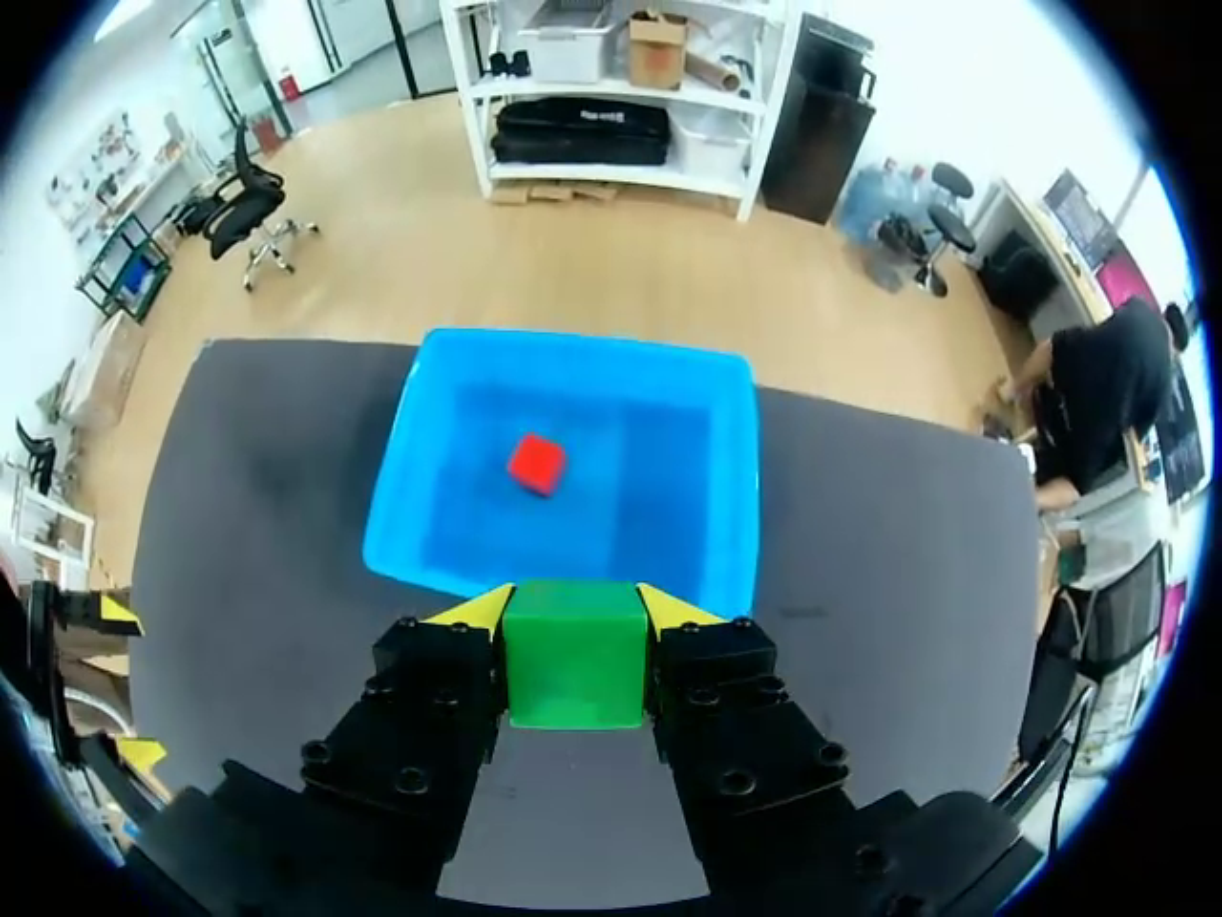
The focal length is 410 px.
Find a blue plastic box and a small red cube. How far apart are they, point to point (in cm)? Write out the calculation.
Blue plastic box: at (655, 421), depth ≈ 30.9 cm
Small red cube: at (537, 463), depth ≈ 26.8 cm
Offset in the image plane ≈ 9.1 cm
Depth offset = 30.9 − 26.8 = 4.1 cm
Total distance = √(offset in the image plane² + depth offset²) = √(9.1² + 4.1²) = 10.0 cm
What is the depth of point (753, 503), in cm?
21.7
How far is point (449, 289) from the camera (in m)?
1.32
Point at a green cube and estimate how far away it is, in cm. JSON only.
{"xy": [575, 631], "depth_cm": 8.9}
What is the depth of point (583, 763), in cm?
22.1
